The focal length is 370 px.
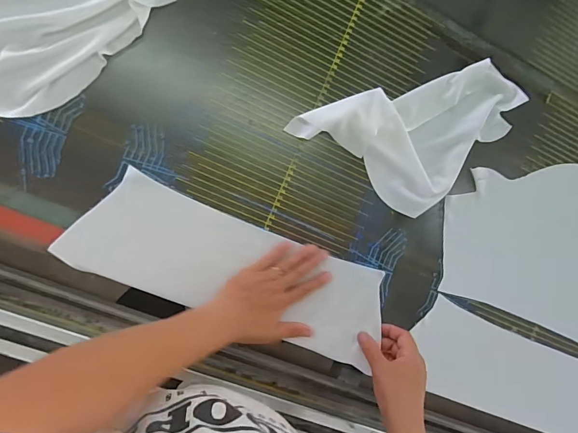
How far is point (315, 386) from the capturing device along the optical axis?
0.562 metres

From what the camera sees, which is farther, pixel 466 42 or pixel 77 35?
pixel 466 42

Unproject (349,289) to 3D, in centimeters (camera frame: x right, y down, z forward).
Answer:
(9.1, 11.1, 56.1)

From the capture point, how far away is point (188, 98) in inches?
20.06

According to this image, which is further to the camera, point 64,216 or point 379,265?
point 379,265

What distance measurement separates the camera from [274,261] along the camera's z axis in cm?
51.7

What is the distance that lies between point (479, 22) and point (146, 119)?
0.594 m

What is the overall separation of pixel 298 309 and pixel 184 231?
0.200 metres

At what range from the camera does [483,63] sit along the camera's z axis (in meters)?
0.574

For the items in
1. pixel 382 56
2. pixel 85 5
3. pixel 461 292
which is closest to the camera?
pixel 85 5

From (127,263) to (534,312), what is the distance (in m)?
1.038

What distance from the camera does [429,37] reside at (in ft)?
1.884

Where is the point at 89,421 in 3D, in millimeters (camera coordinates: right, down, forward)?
(-169, 173, 310)

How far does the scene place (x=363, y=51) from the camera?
55.4 cm

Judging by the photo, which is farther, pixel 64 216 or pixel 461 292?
pixel 461 292

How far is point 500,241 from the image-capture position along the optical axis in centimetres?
114.6

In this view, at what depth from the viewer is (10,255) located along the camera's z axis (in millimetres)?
602

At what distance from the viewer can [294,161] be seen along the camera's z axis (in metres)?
0.537

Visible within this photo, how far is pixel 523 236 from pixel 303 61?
2.883 feet

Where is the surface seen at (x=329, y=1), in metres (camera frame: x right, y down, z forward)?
(0.060, -0.319, 0.545)

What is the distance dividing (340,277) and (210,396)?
0.259 metres

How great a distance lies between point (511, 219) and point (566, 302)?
287mm

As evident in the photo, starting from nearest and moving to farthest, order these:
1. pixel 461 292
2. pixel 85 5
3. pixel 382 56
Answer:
pixel 85 5, pixel 382 56, pixel 461 292
